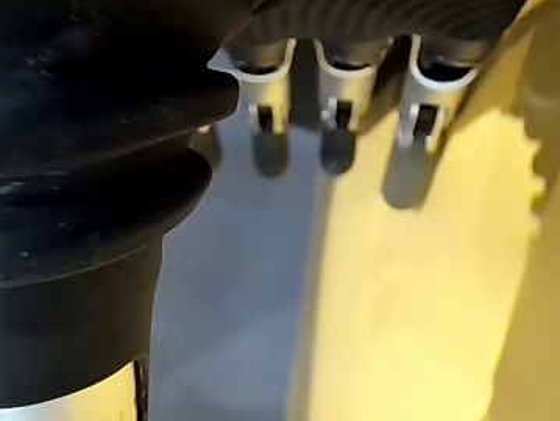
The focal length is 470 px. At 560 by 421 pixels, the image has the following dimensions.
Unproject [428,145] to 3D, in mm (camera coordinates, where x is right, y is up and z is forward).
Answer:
(43, 18, 137)

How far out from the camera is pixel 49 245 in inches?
2.22

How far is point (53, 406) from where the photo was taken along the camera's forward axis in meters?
0.072

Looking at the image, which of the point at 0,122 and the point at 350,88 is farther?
the point at 350,88

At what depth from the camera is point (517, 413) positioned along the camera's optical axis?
0.107 meters

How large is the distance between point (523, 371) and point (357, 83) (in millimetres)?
81

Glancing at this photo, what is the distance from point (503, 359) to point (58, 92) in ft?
0.357

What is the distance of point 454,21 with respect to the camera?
0.283 ft

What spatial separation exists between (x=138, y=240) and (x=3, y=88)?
0.080 feet

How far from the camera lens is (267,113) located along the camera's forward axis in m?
0.141

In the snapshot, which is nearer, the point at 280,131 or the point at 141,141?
the point at 141,141

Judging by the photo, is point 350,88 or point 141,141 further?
point 350,88

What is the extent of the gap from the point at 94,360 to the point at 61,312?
0.038ft

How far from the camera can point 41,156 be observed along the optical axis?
5.1 centimetres

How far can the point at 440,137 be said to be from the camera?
0.137 meters

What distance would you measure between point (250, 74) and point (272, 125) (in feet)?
0.083

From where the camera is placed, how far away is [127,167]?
0.062 m

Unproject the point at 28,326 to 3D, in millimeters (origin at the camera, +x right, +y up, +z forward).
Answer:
(-34, -16, 65)

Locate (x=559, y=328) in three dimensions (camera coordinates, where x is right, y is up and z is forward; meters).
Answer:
(0.059, -0.025, 0.100)

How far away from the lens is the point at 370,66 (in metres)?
0.124
